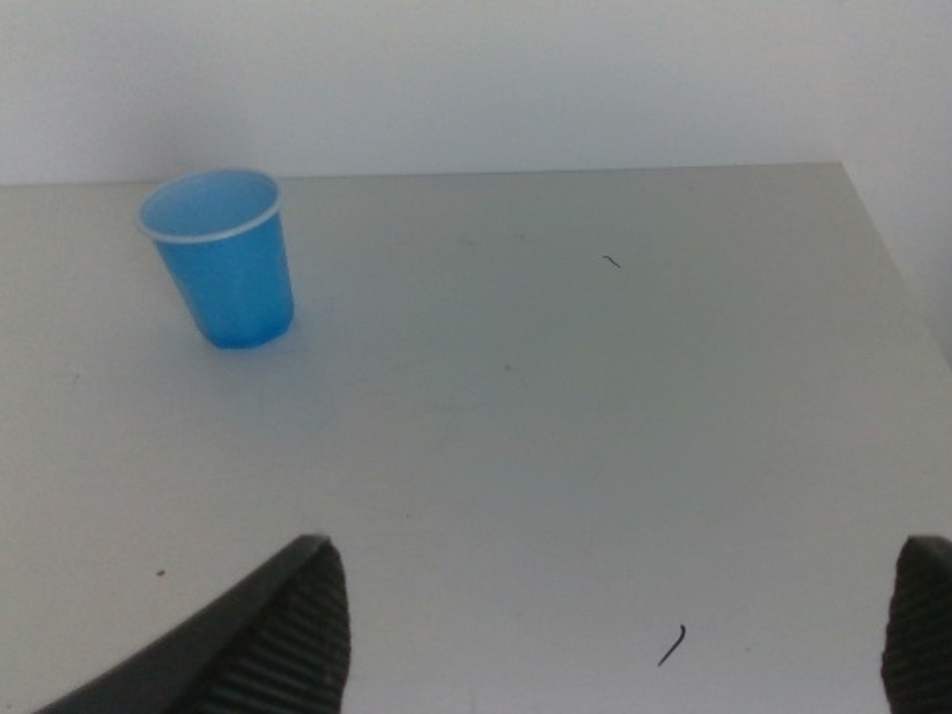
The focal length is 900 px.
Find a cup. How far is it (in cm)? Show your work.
Position in the image: (223, 258)
Endpoints: (205, 173), (227, 348)
Size in pixels = sqrt((227 - 205)^2 + (348 - 173)^2) = 176 px
Physical size ≈ 9.4 cm
Depth = focal length * physical size / size in pixels = 900 * 9.4 / 176 = 48.1 cm
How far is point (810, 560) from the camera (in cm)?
37.4
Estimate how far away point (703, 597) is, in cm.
36.0
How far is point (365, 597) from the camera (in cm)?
36.2
